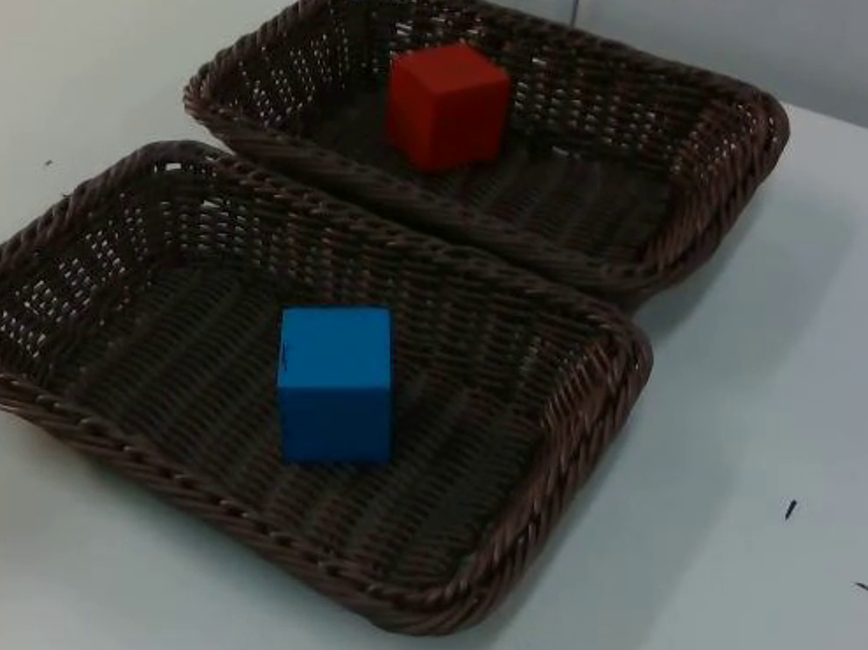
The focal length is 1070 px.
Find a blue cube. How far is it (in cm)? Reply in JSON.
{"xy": [334, 383], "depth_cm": 45.3}
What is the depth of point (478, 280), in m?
0.50
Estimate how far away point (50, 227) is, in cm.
52.6
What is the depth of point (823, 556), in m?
0.46
